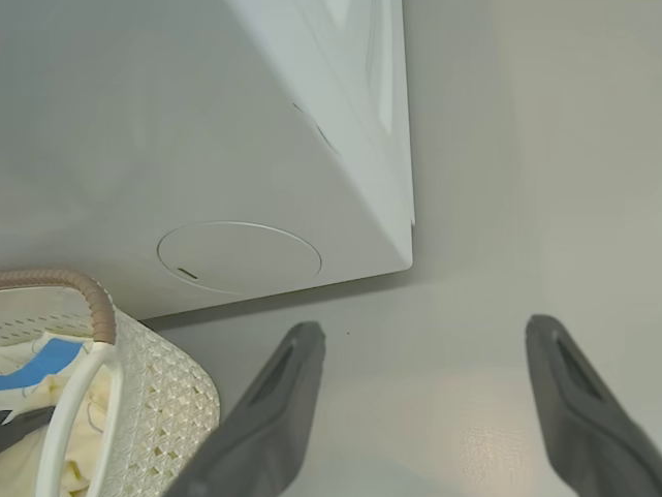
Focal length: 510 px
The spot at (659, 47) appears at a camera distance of 44.7 centimetres.
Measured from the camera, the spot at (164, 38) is 24.2 centimetres away.
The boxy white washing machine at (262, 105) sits 27.1 centimetres from the camera.
